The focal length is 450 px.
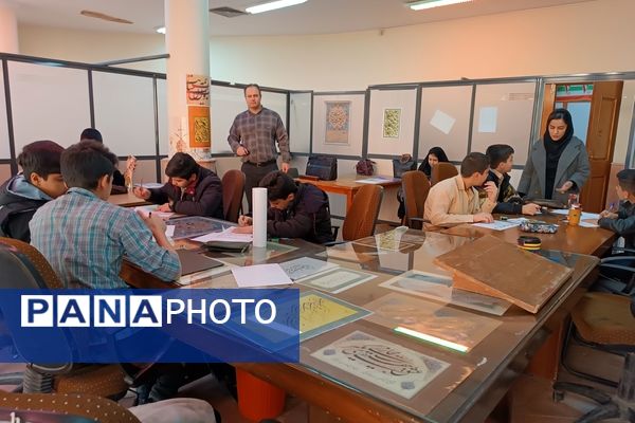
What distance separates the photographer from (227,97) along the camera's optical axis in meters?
5.21

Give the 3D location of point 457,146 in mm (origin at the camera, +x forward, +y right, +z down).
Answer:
(4910, 1542, -716)

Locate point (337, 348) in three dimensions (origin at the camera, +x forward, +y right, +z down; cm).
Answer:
(95, 4, 29)

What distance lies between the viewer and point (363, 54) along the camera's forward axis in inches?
249

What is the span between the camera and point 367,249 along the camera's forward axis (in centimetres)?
184

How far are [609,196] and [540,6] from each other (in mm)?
2204

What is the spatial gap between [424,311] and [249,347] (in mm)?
459

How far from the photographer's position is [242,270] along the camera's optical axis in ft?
4.91

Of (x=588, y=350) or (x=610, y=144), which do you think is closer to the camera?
(x=588, y=350)

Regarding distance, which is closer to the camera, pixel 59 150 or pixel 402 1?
pixel 59 150

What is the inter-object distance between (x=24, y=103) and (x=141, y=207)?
1651 millimetres

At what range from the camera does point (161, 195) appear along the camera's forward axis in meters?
3.11

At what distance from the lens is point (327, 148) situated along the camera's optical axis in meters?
6.02

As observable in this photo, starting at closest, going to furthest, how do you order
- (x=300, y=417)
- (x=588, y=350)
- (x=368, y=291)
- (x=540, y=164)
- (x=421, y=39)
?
1. (x=368, y=291)
2. (x=300, y=417)
3. (x=588, y=350)
4. (x=540, y=164)
5. (x=421, y=39)

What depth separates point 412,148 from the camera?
525 cm

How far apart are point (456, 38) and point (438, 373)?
5.51 metres

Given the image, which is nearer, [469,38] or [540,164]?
[540,164]

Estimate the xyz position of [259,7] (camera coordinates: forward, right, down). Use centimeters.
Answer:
(520, -67, -237)

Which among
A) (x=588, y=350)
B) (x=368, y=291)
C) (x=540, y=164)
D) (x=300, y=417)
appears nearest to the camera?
(x=368, y=291)

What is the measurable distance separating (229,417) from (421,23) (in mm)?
5410

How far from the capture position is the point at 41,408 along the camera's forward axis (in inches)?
19.2

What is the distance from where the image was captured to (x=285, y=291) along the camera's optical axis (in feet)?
4.22

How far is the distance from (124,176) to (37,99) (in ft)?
2.95
